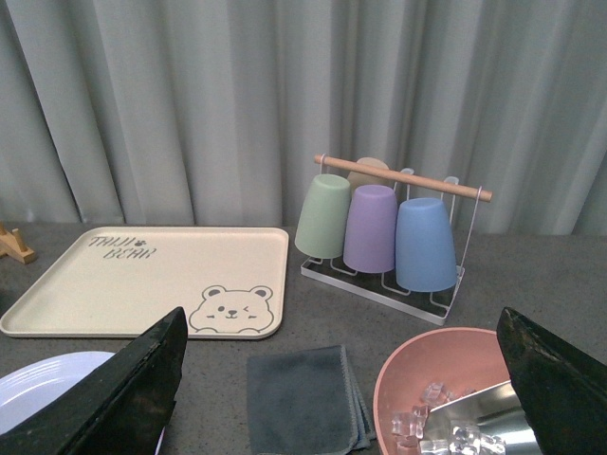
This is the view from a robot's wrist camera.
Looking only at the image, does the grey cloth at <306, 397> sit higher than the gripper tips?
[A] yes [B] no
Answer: [B] no
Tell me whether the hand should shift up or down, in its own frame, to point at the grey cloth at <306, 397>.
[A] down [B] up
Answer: [A] down
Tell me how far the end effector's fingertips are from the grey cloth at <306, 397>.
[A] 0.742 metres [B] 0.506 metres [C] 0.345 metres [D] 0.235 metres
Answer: [C] 0.345 metres
